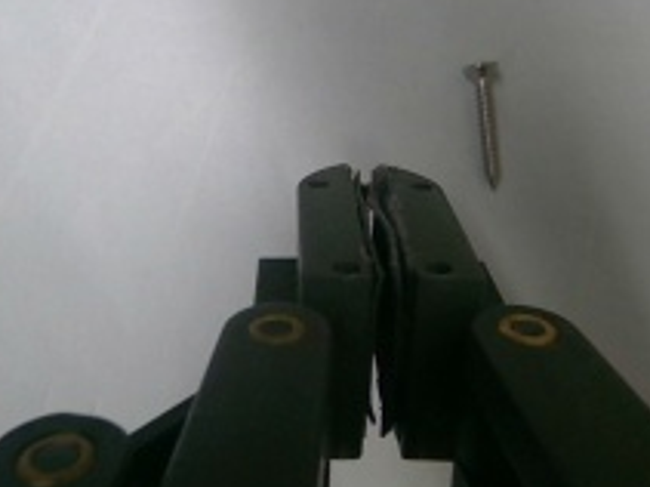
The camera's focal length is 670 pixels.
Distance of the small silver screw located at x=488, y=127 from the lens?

13.2 centimeters

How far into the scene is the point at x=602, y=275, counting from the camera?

13.3 centimeters

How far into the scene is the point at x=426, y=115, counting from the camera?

13.1 centimeters

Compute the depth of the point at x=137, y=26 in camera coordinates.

12.8 centimeters

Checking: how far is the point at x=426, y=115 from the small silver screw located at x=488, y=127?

1.2 centimeters

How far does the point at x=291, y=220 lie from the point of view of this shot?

12.9 centimeters

